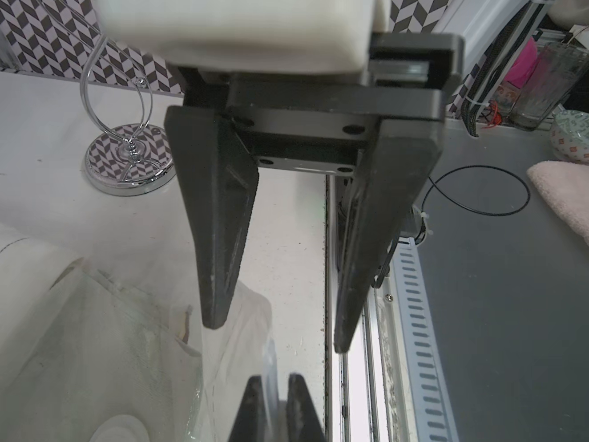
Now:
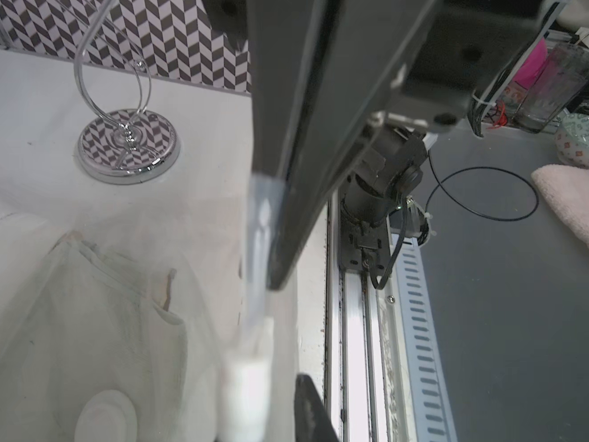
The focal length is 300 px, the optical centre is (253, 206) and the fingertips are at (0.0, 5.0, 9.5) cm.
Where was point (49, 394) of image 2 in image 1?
[60, 417]
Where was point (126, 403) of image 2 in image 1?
[139, 427]
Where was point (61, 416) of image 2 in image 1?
[71, 438]
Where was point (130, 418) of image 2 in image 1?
[143, 441]
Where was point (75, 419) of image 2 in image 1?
out of view
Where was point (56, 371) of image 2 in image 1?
[67, 395]
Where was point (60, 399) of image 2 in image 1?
[71, 422]
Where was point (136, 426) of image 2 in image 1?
out of view
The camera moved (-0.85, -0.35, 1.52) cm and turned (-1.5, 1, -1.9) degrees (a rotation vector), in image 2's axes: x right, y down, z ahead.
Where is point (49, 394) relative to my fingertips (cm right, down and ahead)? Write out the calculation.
Match in image 1: (60, 417)
Lens distortion: small
Without the rotation = (60, 417) rotated by (1.5, -1, 1.9) degrees = (49, 401)
Parallax in y = 401 - 394 = 7 px, too small to triangulate
Depth ≈ 26.5 cm
Right of the camera ≈ -18.2 cm
Down from the camera ≈ 15.6 cm
Offset = (right, down, depth) - fingertips = (-18.2, 15.6, 26.5) - (0.0, 5.0, 9.5) = (-18.2, 10.6, 17.0) cm
Between the fingers? no
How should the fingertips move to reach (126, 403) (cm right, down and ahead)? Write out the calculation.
Match in image 1: (139, 427)
Lens distortion: small, but non-square pixels can throw off triangulation
Depth ≈ 27.3 cm
Right of the camera ≈ -11.7 cm
Down from the camera ≈ 16.9 cm
Offset = (right, down, depth) - fingertips = (-11.7, 16.9, 27.3) - (0.0, 5.0, 9.5) = (-11.7, 11.9, 17.8) cm
Between the fingers? no
